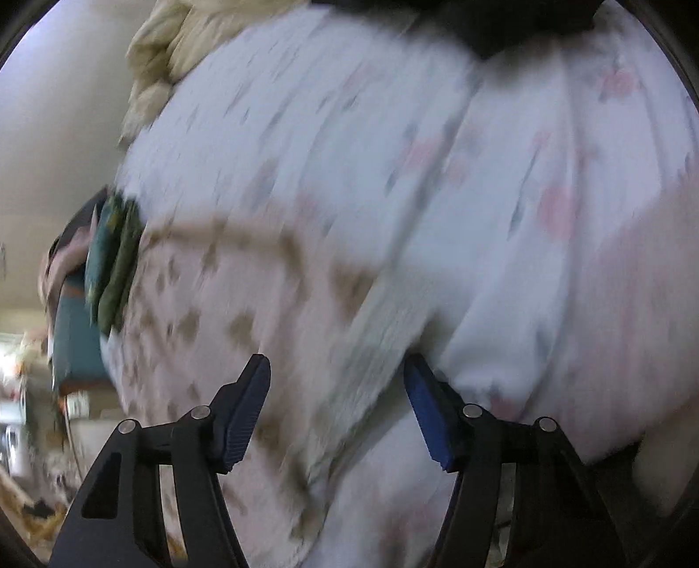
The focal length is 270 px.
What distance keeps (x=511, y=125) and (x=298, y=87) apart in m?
0.203

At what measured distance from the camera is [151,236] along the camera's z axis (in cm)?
36.8

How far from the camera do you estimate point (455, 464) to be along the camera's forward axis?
0.198 ft

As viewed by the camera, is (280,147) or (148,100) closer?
(280,147)

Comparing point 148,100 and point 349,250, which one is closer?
point 349,250

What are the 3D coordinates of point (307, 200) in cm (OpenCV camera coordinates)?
(-2.8, -5.6, 17.5)

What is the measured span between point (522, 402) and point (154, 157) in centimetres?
79.5

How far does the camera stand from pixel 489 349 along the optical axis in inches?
3.79

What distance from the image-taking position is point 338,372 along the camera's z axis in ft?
0.455

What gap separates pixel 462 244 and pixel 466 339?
0.042 meters

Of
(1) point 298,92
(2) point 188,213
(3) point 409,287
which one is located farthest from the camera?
(2) point 188,213

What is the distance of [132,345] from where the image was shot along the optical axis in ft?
1.273

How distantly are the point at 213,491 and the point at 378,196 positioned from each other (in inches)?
5.80

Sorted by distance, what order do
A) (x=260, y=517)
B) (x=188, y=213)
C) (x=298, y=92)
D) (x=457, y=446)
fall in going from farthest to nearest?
(x=188, y=213), (x=298, y=92), (x=260, y=517), (x=457, y=446)

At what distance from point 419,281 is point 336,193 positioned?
7.9 cm

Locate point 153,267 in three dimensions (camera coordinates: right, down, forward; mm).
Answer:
(-311, -29, 347)

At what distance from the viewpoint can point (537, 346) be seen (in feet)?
0.275

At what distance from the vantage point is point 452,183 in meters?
0.118

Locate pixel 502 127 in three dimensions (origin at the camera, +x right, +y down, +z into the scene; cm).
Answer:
(7.5, -7.6, 10.0)

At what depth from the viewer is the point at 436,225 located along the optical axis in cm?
12.2

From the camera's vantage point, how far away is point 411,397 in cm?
10.3

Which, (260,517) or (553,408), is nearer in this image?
(553,408)

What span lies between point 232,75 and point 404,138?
0.393 meters
